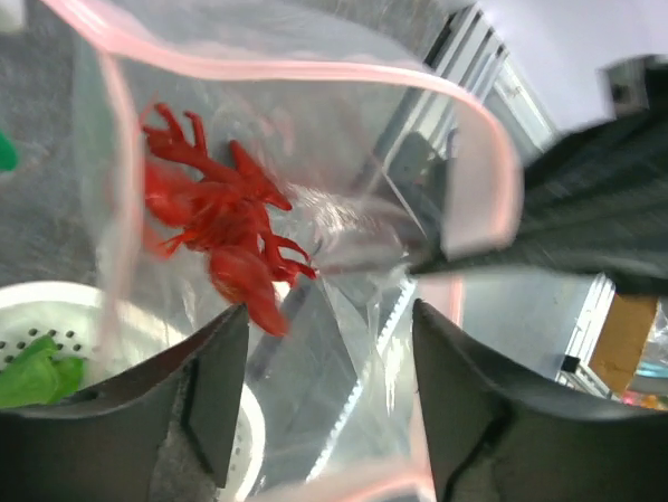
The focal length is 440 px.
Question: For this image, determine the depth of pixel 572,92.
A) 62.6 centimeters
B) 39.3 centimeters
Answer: A

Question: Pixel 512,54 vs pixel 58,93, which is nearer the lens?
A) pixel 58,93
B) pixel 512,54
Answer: A

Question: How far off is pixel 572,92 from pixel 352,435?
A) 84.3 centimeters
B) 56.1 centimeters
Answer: B

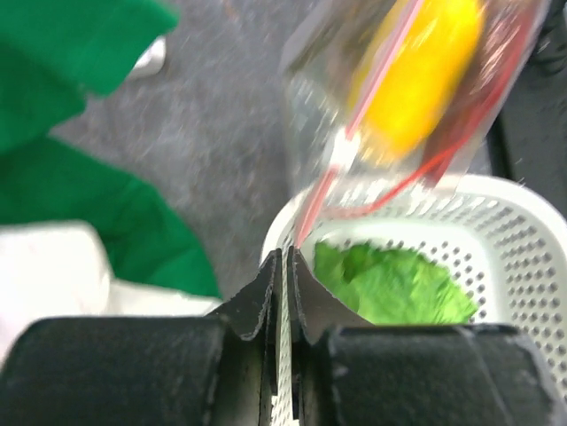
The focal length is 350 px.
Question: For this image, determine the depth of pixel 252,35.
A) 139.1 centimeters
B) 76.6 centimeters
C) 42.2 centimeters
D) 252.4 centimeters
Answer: C

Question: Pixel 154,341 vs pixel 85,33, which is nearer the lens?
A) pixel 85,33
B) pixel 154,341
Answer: B

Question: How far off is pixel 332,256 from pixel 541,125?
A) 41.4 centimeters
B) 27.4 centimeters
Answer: B

